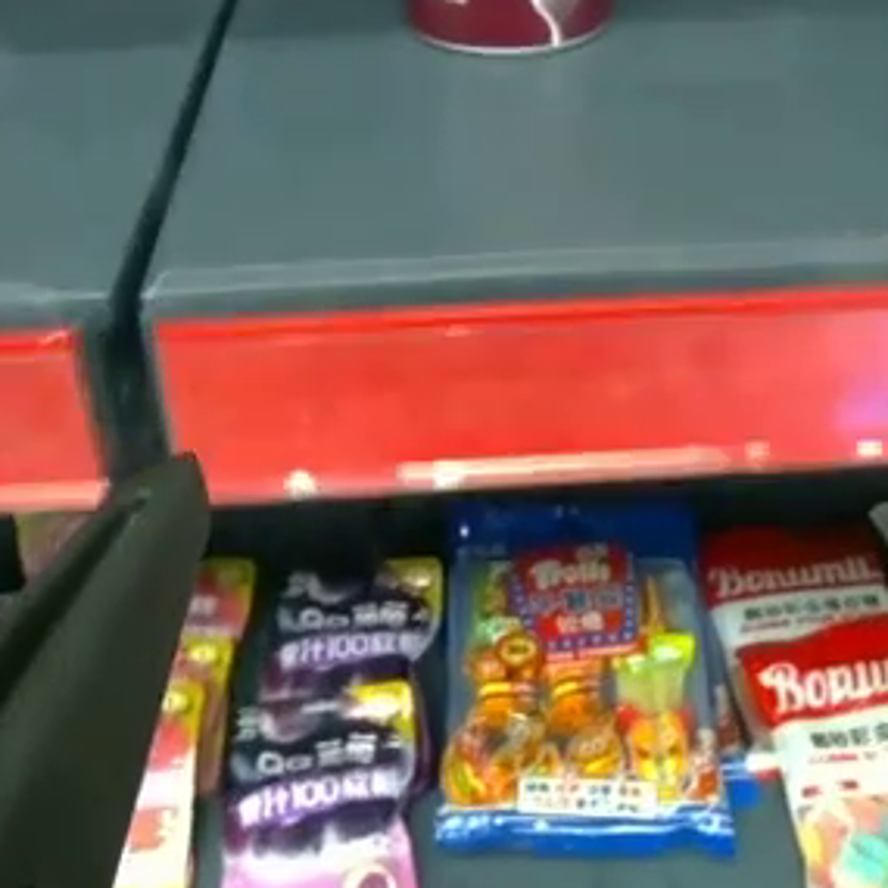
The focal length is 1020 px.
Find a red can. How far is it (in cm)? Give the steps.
Location: (487, 7)
Endpoints: (409, 7), (609, 7)
Size in the image = 609 − 409 = 200 px
Physical size ≈ 6.0 cm
Depth = focal length × physical size / size in the image = 1020 × 6.0 / 200 = 30.6 cm
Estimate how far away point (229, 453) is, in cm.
22.8
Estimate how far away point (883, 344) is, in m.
0.22
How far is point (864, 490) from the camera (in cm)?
71.0
